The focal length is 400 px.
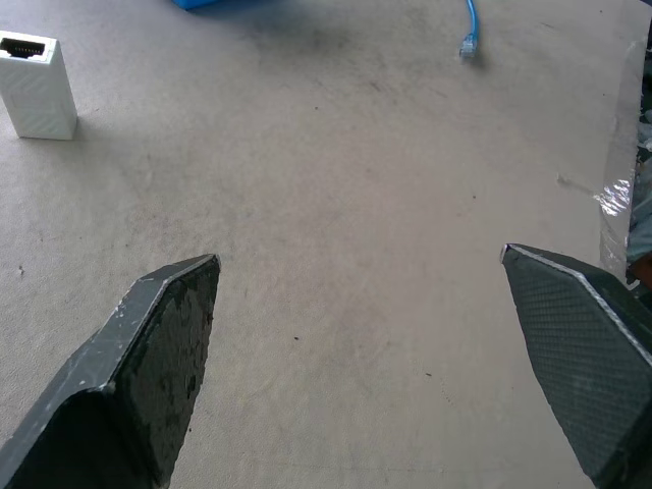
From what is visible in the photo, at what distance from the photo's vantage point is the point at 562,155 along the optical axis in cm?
27.3

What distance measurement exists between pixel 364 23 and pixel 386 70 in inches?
2.33

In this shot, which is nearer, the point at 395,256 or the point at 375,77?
the point at 395,256

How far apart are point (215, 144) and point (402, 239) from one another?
103mm

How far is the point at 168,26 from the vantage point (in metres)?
0.236

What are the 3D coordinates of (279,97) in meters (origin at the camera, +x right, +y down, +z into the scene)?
(-0.026, -0.084, 0.227)

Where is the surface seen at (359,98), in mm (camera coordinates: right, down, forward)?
(20, -91, 249)

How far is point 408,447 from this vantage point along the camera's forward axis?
0.475 ft

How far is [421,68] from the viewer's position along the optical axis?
0.290m

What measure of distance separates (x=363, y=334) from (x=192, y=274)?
9.6cm

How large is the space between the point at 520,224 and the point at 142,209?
0.191 metres

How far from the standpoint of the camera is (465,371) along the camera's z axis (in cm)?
16.6

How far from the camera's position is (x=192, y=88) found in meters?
0.213

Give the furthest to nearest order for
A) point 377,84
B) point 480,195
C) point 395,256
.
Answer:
point 377,84, point 480,195, point 395,256

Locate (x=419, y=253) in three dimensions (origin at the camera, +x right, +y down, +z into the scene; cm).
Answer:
(4.5, 0.4, 19.3)

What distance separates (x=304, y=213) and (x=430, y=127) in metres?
0.113

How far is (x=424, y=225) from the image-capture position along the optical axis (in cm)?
20.3

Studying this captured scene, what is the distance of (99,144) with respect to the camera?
0.591 feet

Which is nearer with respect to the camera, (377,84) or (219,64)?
(219,64)

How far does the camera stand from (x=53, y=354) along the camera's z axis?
5.05 inches

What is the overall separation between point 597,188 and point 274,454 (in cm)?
25.5

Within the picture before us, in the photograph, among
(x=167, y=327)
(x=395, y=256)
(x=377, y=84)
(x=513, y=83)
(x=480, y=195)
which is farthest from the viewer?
(x=513, y=83)

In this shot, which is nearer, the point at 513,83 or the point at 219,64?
the point at 219,64
